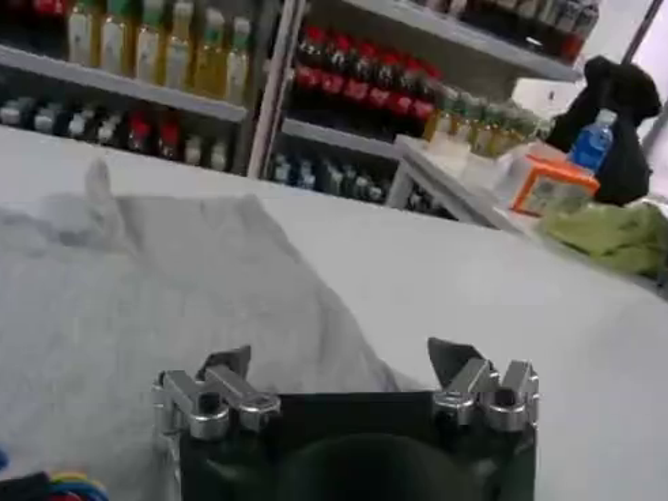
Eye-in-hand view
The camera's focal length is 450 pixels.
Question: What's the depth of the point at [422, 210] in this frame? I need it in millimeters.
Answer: 1458 millimeters.

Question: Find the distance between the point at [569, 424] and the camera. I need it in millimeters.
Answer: 293 millimeters.

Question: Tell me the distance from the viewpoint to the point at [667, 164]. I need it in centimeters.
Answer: 247.6 centimeters.

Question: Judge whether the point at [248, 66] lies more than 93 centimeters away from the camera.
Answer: Yes.

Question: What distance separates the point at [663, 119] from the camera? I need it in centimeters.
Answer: 235.8 centimeters.

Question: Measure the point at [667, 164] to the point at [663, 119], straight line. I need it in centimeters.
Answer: 26.7 centimeters.

